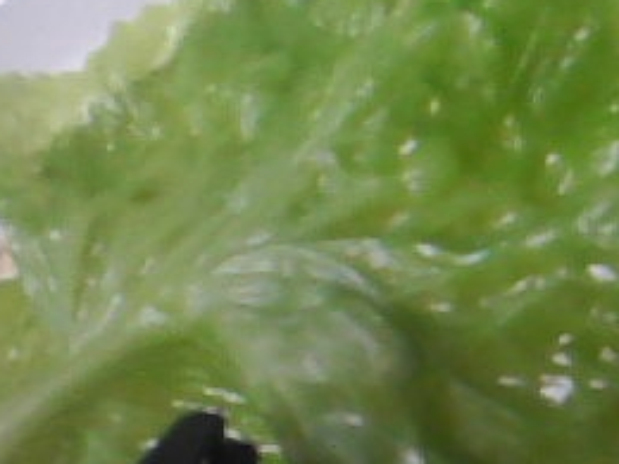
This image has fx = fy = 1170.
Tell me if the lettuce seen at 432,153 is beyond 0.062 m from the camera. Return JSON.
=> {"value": true}
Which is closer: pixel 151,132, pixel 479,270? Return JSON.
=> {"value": "pixel 479,270"}
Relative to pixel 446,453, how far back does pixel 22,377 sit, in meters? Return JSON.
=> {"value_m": 0.030}
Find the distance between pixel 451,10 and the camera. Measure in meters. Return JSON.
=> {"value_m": 0.157}
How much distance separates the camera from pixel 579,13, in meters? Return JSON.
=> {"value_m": 0.155}
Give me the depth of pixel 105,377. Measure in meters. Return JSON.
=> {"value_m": 0.154}
